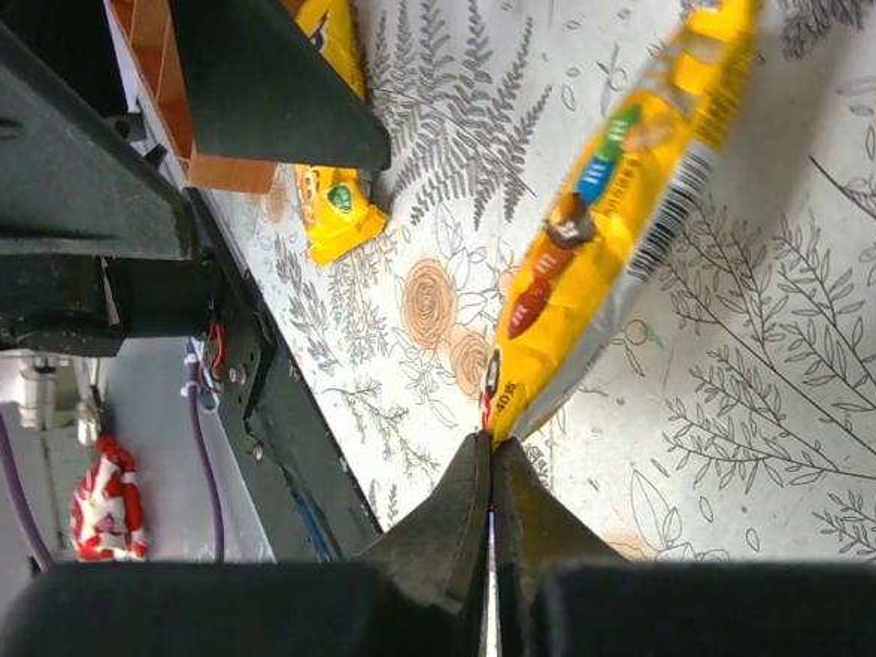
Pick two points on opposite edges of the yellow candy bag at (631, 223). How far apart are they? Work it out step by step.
Real size: about 2.6 cm
Edge pixels: (564, 187), (670, 245)
Size in pixels = sqrt((670 - 564)^2 + (245 - 187)^2) = 121 px
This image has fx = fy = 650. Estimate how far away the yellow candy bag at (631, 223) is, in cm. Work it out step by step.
Depth = focal length * real size / size in pixels = 650 * 2.6 / 121 = 14.0 cm
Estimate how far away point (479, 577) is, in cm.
7.0
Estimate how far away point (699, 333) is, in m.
0.187
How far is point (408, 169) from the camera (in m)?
0.291
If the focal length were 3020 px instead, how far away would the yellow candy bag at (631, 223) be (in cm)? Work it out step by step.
Depth = focal length * real size / size in pixels = 3020 * 2.6 / 121 = 64.9 cm
